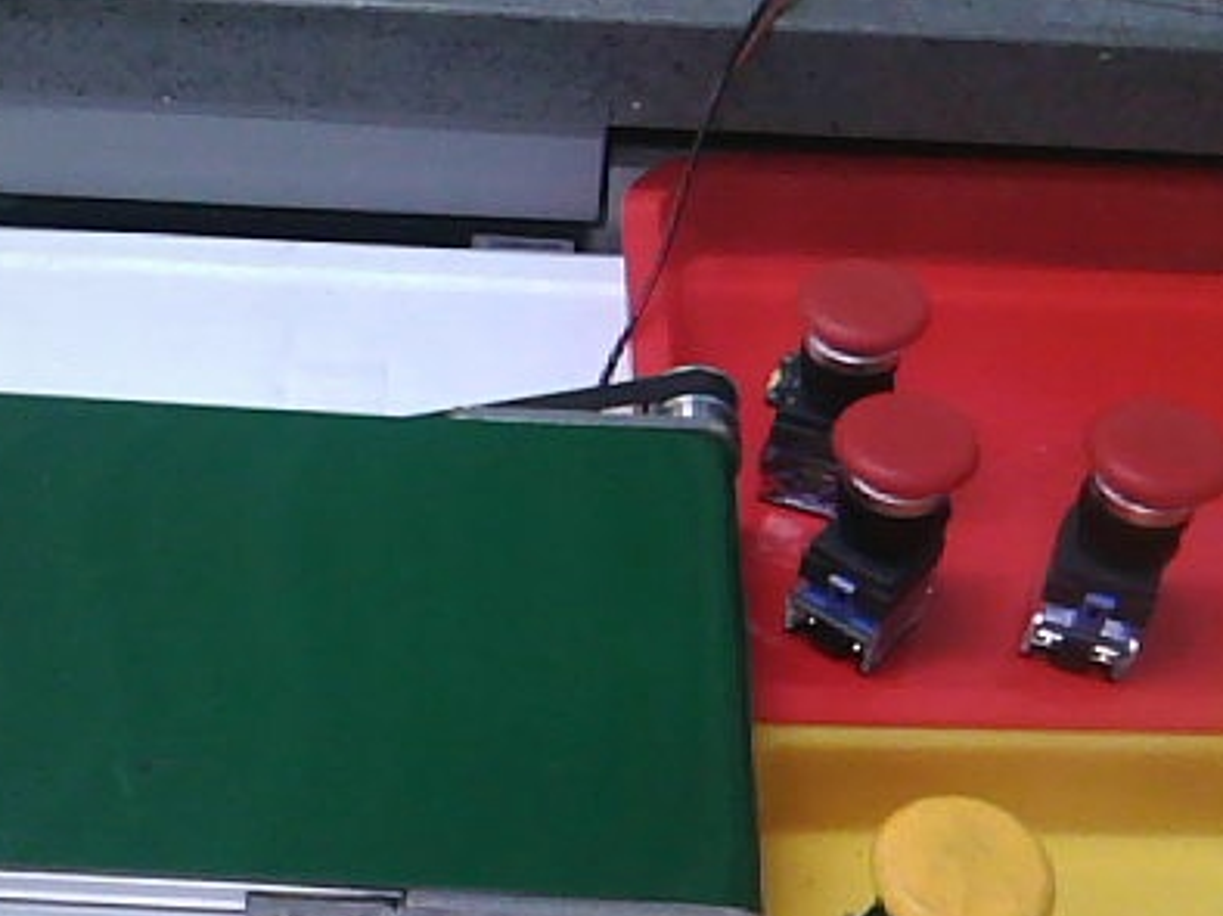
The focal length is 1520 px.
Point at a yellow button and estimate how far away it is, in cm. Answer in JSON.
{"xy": [957, 870], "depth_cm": 32.1}
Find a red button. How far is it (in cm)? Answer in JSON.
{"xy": [861, 305], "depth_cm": 43.6}
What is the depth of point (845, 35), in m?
0.50
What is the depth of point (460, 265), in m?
0.57
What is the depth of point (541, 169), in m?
0.56
